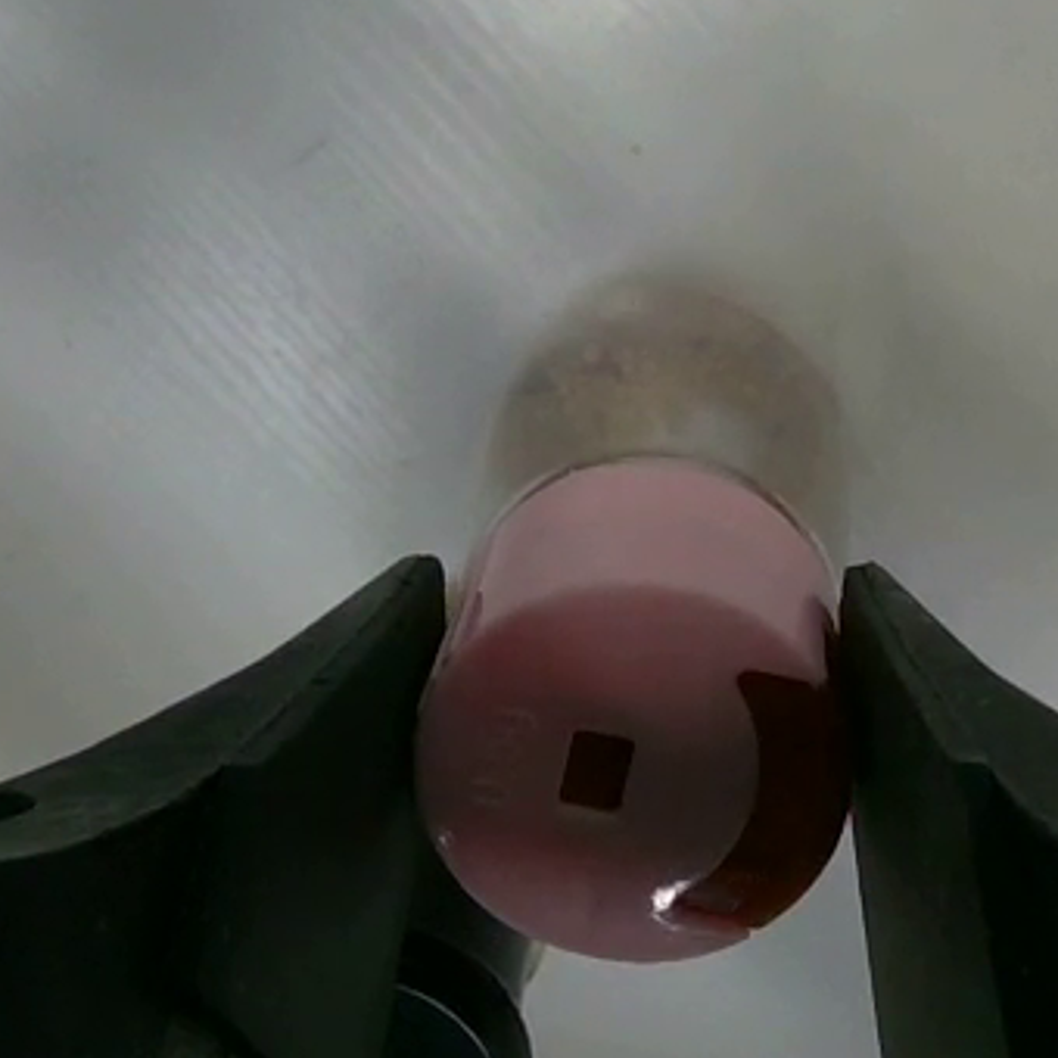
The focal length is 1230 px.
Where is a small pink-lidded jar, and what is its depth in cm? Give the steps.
Position in the image: (630, 729)
Edge pixels: (458, 619), (829, 619)
Apparent span = 829 - 458 = 371 px
True span: about 4.0 cm
Distance = focal length * true span / apparent span = 1230 * 4.0 / 371 = 13.3 cm
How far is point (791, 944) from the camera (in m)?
0.267
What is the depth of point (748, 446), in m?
0.230
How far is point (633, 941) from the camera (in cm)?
12.9
